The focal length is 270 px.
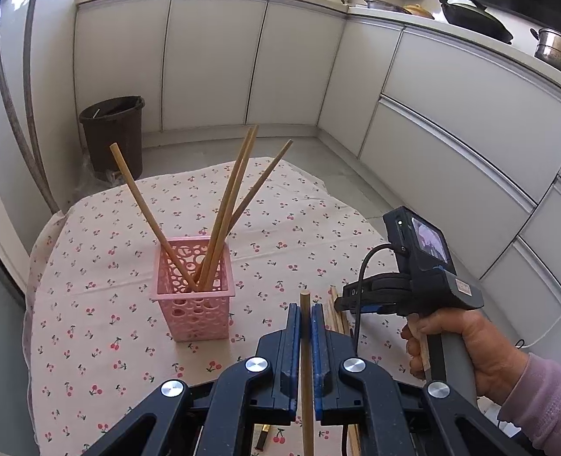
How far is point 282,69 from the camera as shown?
1.11m

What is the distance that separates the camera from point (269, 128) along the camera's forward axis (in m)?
1.32

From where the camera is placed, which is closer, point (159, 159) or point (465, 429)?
point (465, 429)

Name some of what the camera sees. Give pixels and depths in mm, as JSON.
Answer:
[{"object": "dark bin", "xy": [112, 131], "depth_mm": 742}]

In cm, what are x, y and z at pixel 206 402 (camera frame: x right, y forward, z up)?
(-2.3, 6.5, -5.0)

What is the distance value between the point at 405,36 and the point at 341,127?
56.2cm

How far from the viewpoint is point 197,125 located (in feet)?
3.79

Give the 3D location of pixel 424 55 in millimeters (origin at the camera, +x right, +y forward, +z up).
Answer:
(483, 707, 622)

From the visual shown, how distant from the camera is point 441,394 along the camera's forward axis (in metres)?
0.05

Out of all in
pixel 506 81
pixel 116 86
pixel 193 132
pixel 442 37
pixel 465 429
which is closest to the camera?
pixel 465 429

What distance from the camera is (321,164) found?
124.1cm

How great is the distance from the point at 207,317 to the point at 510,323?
2.844ft

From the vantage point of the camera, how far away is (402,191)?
96.2cm

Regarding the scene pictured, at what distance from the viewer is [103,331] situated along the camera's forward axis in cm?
26.9

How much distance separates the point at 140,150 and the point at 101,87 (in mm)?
357

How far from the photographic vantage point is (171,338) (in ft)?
0.94

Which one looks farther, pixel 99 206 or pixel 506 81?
pixel 506 81

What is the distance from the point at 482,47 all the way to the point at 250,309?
92.9 centimetres
